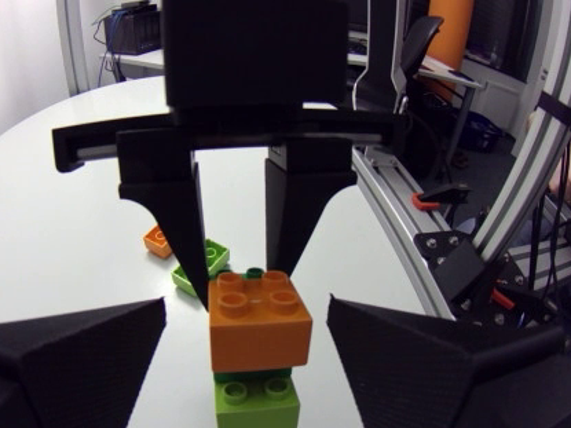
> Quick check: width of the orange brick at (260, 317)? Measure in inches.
1.2 in
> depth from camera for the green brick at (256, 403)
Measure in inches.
4.7 in
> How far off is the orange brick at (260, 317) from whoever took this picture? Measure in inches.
3.7 in
